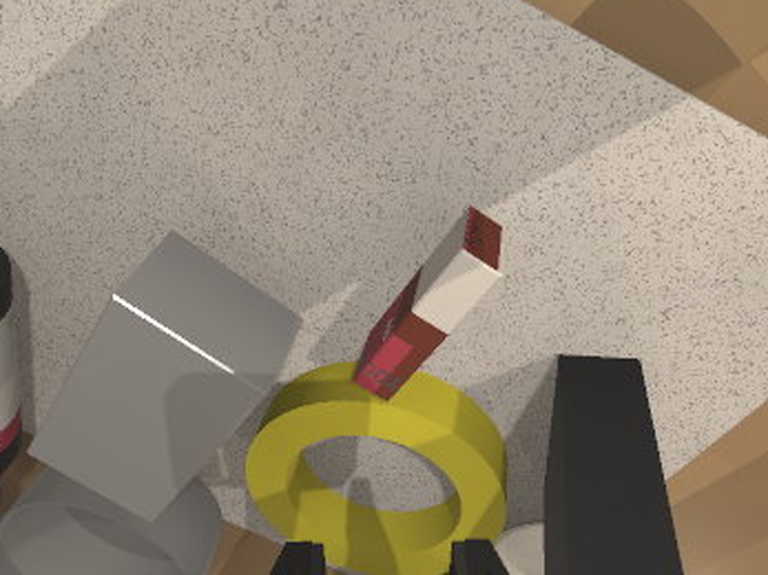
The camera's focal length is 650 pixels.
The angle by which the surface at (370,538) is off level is 89 degrees.
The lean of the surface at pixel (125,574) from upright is 4 degrees.
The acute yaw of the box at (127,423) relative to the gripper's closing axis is 54 degrees.
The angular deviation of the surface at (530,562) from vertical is 89 degrees.
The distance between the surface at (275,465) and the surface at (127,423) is 6 centimetres.
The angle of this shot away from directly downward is 35 degrees.
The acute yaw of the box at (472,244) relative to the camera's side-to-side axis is 59 degrees.
